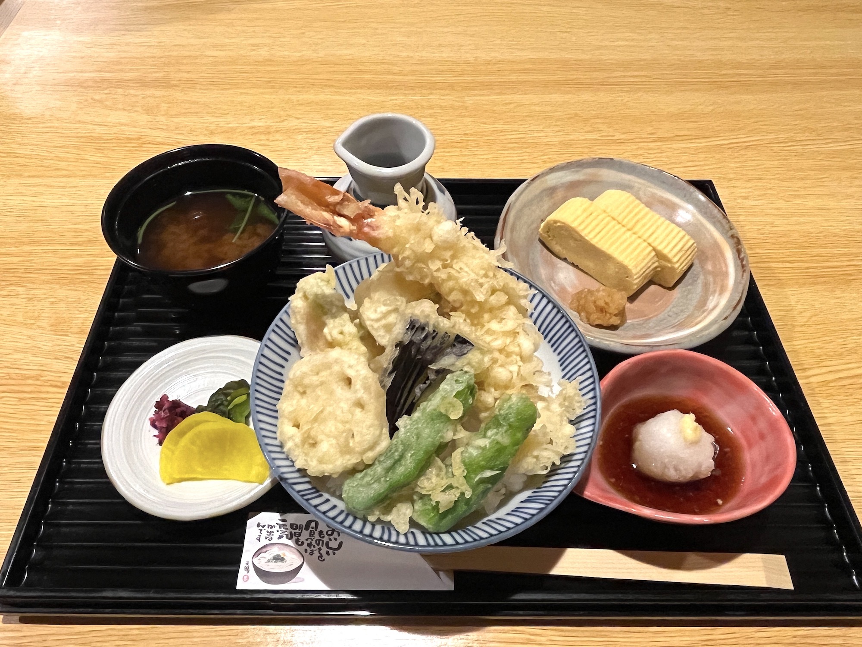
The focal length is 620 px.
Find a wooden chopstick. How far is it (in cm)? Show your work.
Position in the image: (625, 564)
Edges: (426, 556), (788, 572)
Apparent span = √((788 − 426)² + (572 − 556)²) = 362 px
Physical span ≈ 15.0 cm
Depth = focal length × physical span ÷ apparent span = 620 × 15.0 ÷ 362 = 25.7 cm
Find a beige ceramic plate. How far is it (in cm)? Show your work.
Position in the image: (653, 301)
Edges: (512, 196), (741, 306)
Apparent span = √((741 − 512)² + (306 − 196)²) = 254 px
Physical span ≈ 14.8 cm
Depth = focal length × physical span ÷ apparent span = 620 × 14.8 ÷ 254 = 36.1 cm
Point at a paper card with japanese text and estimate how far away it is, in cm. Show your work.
Position in the image: (326, 559)
Edges: (243, 547), (451, 581)
Apparent span = √((451 − 243)² + (581 − 547)²) = 211 px
Physical span ≈ 8.7 cm
Depth = focal length × physical span ÷ apparent span = 620 × 8.7 ÷ 211 = 25.6 cm
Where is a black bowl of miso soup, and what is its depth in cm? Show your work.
Position in the image: (198, 218)
Edges: (101, 216), (282, 220)
Apparent span = √((282 − 101)² + (220 − 216)²) = 181 px
Physical span ≈ 9.3 cm
Depth = focal length × physical span ÷ apparent span = 620 × 9.3 ÷ 181 = 31.9 cm
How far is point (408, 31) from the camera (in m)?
0.508
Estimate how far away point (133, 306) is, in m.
0.339
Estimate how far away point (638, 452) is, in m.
0.281
